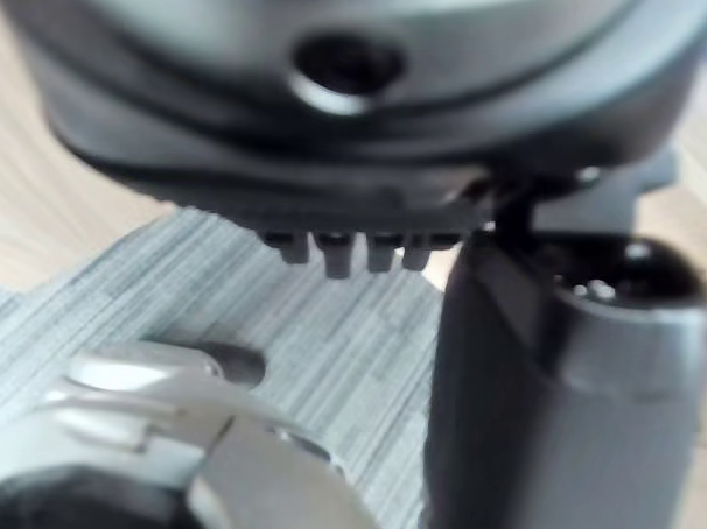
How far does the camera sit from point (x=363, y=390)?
Approximately 60.8 cm

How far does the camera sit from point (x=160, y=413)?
Approximately 12.8 cm

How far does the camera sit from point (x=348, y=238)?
Approximately 12.1 cm

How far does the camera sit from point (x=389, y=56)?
Approximately 4.2 cm

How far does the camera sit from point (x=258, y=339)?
Approximately 58.2 cm

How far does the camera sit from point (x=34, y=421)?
Approximately 11.7 cm

